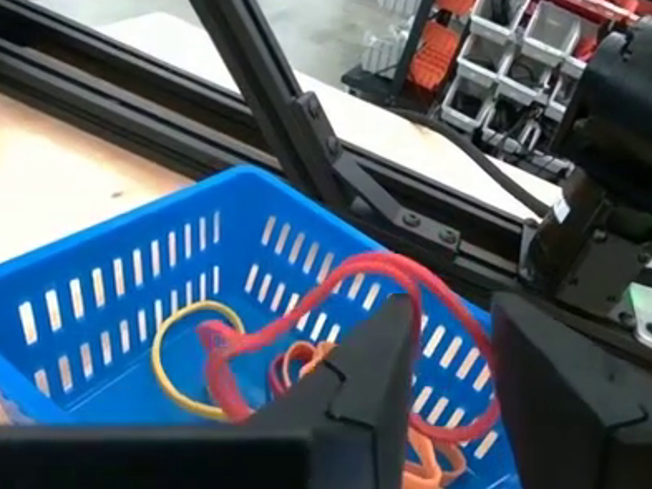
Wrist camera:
How far from the camera would you say the blue basket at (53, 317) is? A rough figure will do.
Answer: 6 in.
Measure the sideways offset of the blue basket from the jaws. A rough figure will do.
Answer: About 4 in left.
